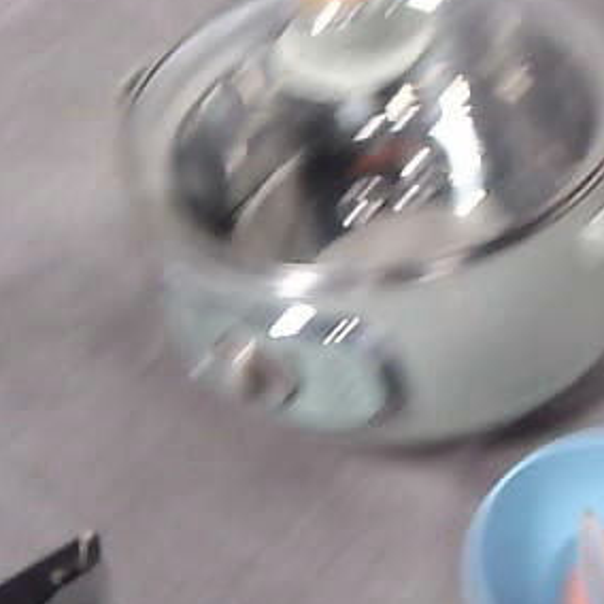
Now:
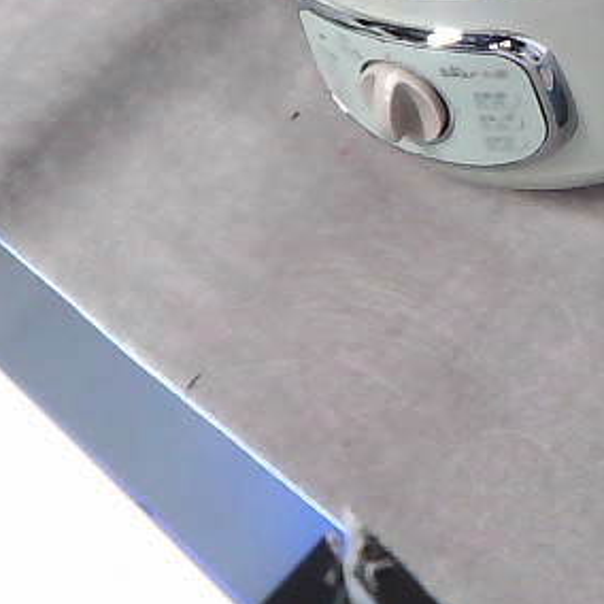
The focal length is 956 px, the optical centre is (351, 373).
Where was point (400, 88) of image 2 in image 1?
[253, 360]
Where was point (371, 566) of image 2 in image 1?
on the gripper
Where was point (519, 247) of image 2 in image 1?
[359, 497]
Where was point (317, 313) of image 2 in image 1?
[167, 554]
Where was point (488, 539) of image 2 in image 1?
out of view
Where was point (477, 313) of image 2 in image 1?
[320, 558]
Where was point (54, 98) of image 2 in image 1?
out of view
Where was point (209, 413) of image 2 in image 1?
out of view
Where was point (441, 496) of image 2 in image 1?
out of view
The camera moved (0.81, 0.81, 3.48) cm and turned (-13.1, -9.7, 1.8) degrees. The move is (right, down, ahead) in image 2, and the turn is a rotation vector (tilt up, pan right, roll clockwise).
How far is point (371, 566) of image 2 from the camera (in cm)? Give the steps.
Match in image 1: it moves with the camera, so can't triangulate
Depth by eye ≈ 11.7 cm
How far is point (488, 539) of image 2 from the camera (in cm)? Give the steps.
Match in image 1: out of view, so can't triangulate
Depth by eye ≈ 38.0 cm
